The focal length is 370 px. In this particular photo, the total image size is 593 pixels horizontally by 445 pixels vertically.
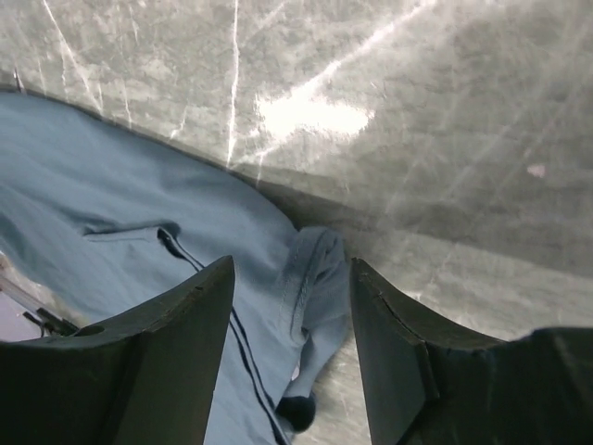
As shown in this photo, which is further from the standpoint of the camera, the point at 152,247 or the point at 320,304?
the point at 152,247

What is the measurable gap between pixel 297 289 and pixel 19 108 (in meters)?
0.269

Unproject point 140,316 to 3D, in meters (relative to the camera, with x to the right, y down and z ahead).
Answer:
(-0.039, 0.023, 0.086)

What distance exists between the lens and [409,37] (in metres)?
0.119

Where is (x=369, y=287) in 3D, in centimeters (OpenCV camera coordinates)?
(1.9, 2.0, 10.9)

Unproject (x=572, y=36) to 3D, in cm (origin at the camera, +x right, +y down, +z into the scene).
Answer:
(7.3, -5.0, 9.8)

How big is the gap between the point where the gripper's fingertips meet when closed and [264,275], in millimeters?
42

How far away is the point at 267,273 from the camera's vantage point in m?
0.187

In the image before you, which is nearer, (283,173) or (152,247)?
(283,173)

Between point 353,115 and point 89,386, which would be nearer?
point 89,386

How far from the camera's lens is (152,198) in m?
0.234

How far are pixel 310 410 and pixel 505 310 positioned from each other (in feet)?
0.614

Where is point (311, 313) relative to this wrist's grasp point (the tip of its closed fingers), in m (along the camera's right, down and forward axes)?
(0.009, 0.030, 0.040)

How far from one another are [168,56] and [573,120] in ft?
0.560

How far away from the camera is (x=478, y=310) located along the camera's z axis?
6.41 inches

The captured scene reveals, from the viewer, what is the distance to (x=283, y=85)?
153 mm

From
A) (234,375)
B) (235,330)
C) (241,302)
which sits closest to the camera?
(241,302)

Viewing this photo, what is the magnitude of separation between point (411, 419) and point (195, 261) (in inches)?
7.78

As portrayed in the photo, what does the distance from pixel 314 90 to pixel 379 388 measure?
0.111 metres

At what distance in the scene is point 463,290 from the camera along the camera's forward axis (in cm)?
16.1

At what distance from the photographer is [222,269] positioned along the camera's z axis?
12.9 centimetres

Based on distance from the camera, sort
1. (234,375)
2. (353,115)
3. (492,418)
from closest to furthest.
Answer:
(492,418) → (353,115) → (234,375)

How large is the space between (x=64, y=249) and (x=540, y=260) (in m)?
0.431

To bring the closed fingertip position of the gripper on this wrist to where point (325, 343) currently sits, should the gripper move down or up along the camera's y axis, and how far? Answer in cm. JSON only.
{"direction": "down", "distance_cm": 5.4}

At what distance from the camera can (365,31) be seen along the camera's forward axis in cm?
12.5

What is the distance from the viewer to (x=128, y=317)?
0.086 m

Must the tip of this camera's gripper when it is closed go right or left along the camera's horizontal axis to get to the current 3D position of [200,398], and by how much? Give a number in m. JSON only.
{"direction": "left", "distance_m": 0.024}
